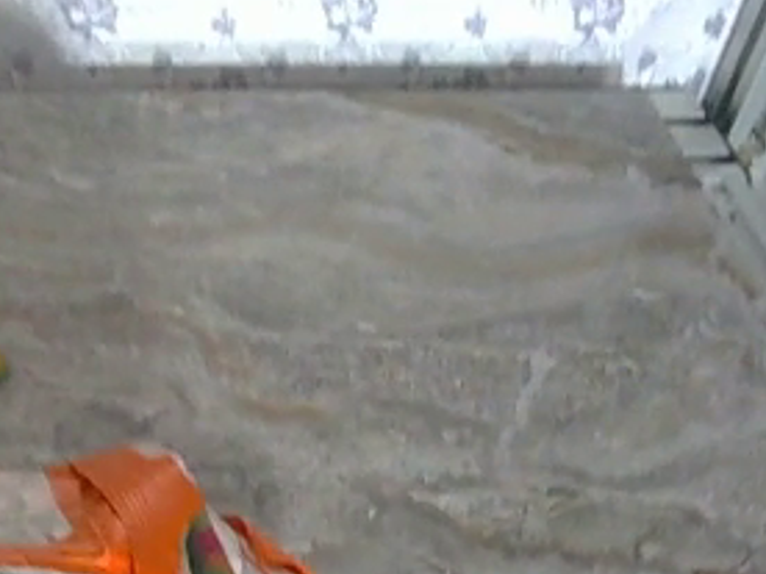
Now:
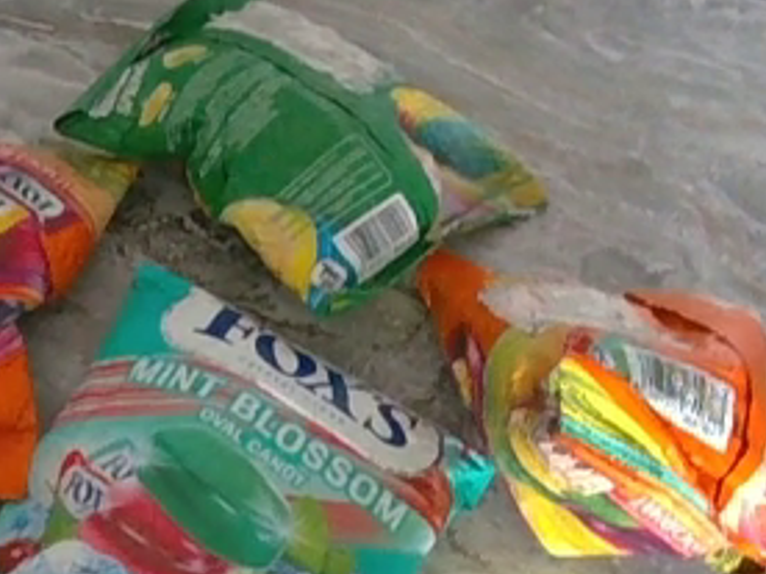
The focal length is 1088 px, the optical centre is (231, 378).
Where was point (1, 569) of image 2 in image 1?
out of view
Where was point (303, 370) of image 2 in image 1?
out of view
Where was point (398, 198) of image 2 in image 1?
out of view
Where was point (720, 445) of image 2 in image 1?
out of view
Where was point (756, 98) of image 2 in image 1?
[245, 194]
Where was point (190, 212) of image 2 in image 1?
out of view
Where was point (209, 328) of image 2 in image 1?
out of view
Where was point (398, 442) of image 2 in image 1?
out of view
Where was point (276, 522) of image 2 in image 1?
out of view
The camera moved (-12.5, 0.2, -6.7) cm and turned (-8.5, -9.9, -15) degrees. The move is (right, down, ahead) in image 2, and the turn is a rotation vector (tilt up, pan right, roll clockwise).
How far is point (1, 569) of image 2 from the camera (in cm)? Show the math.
Match in image 1: out of view, so can't triangulate
Depth ≈ 29.6 cm
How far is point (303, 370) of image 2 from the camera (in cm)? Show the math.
Match in image 1: out of view, so can't triangulate
Depth ≈ 33.8 cm
